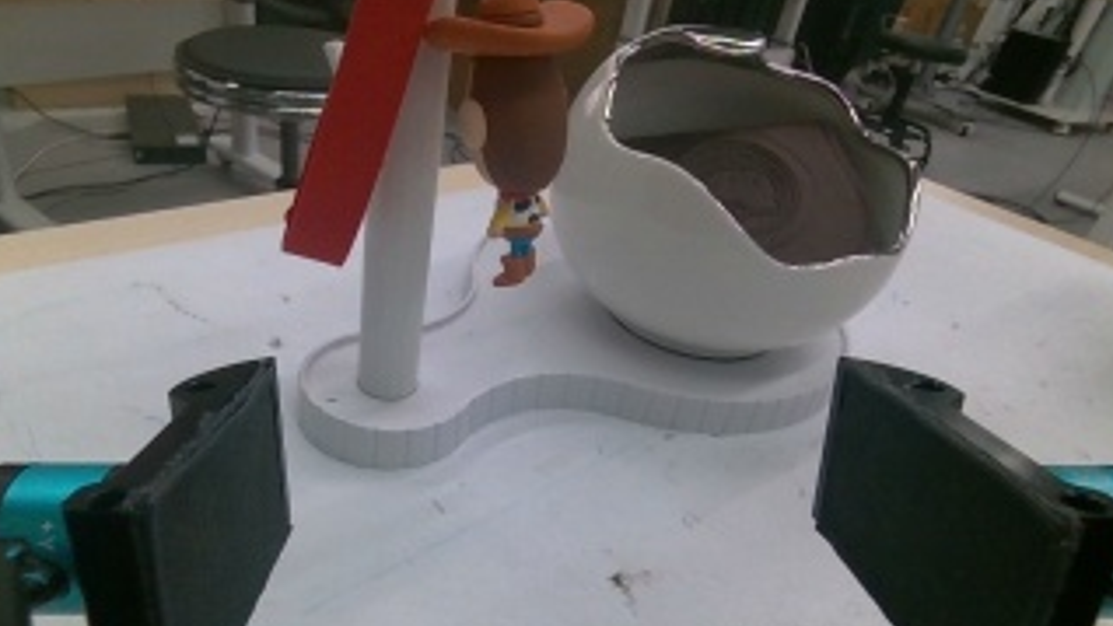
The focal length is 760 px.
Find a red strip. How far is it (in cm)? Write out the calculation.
Position in the image: (358, 110)
Edge pixels: (325, 105), (392, 126)
Apparent size = √((392 − 325)² + (126 − 105)²) = 70 px
Physical size ≈ 1.6 cm
Depth = focal length × physical size / apparent size = 760 × 1.6 / 70 = 17.4 cm
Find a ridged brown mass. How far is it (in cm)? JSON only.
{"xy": [778, 176], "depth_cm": 32.0}
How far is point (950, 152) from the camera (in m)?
2.887
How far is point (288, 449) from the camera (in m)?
0.244
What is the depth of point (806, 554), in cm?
23.9
